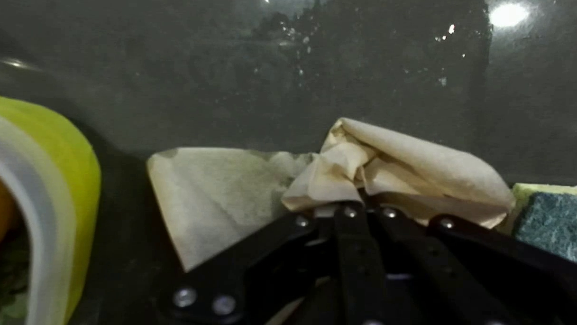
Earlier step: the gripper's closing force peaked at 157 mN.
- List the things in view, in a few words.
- black gripper, beige cloth or paper, yellow-green container, sponge, dark countertop
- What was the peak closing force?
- The closing force peaked at 157 mN.
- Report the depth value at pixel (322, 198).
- roughly 139 mm
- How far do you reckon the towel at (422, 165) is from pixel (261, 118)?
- roughly 73 mm
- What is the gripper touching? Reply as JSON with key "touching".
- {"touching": "crumpled beige cloth or paper"}
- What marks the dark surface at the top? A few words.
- small pale specks and glare
